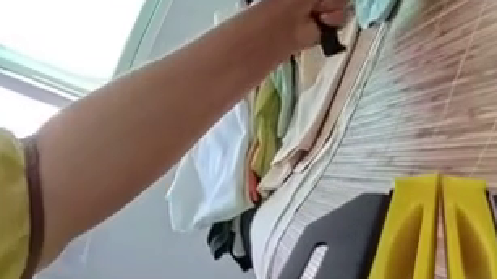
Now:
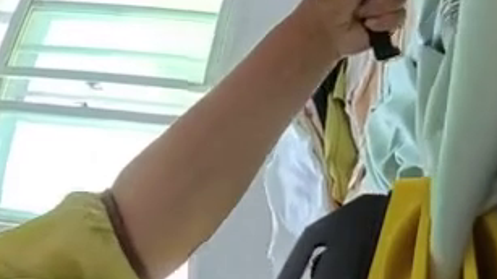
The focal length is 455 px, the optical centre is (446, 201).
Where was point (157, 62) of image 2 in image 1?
out of view
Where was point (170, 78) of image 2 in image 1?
out of view
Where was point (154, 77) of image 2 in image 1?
out of view
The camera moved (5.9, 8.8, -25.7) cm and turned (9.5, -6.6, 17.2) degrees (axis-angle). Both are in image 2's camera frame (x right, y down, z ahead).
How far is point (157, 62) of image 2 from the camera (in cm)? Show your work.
In image 1: out of view, so can't triangulate
Depth ≈ 238.2 cm
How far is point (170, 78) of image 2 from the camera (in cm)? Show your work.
In image 1: out of view, so can't triangulate
Depth ≈ 238.3 cm
